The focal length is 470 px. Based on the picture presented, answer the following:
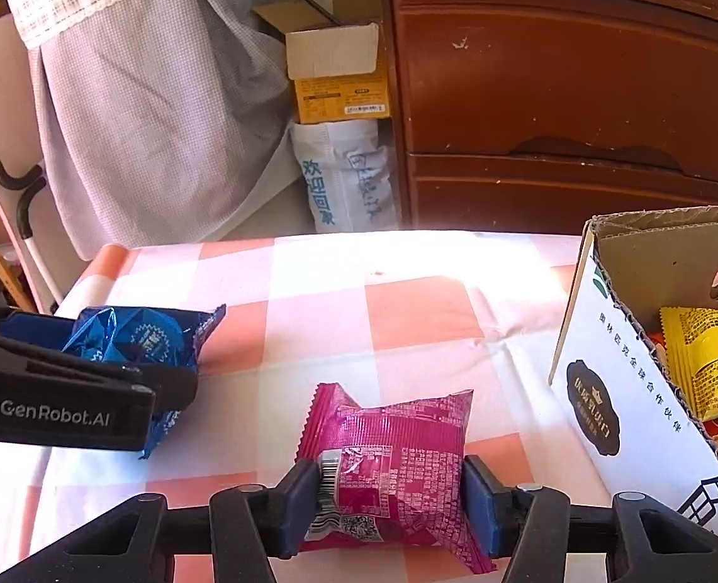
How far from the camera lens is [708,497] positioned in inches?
3.65

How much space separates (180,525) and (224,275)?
23.2 cm

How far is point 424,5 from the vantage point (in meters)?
0.385

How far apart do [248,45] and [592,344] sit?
0.554 meters

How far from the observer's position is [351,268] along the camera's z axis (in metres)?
0.284

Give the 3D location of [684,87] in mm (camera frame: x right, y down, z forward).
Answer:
(323, -224, 365)

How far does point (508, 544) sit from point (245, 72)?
627 millimetres

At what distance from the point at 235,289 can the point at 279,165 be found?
434mm

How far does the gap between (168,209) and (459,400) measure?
57.6cm

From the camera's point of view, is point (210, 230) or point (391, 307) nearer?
point (391, 307)

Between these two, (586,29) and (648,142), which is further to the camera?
(648,142)

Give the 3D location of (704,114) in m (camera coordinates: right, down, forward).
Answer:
(0.357, -0.205, 0.375)

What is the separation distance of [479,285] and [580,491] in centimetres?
13.2

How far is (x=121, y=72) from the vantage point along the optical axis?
1.602ft

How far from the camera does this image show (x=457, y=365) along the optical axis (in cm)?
21.5

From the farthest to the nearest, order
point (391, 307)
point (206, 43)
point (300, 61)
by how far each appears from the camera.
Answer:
point (300, 61)
point (206, 43)
point (391, 307)

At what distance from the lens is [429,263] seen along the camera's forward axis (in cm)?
28.0

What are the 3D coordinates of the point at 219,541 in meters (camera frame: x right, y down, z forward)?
(-0.024, 0.041, 0.069)

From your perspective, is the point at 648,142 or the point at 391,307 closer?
the point at 391,307

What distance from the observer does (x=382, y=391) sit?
0.209 meters

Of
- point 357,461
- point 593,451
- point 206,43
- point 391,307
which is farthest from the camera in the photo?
point 206,43

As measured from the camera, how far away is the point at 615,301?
0.449 feet

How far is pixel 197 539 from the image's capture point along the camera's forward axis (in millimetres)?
79
